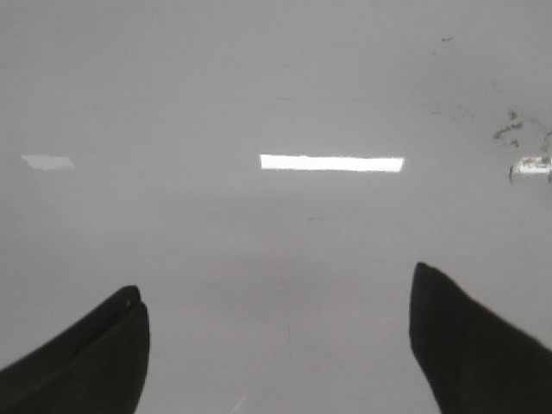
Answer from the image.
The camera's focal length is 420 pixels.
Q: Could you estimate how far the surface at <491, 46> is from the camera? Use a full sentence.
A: Seen from the camera, the surface at <491, 46> lies at a depth of 34.6 cm.
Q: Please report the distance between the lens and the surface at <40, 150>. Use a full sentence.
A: The scene depth at the surface at <40, 150> is 36.5 cm.
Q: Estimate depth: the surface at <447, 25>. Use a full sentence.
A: In this image, the depth of the surface at <447, 25> is roughly 34.8 cm.
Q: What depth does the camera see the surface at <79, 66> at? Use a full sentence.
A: Along the camera's viewing axis, the surface at <79, 66> is 36.6 cm out.
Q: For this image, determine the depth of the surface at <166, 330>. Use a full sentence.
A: The range from the camera to the surface at <166, 330> is 34.5 cm.
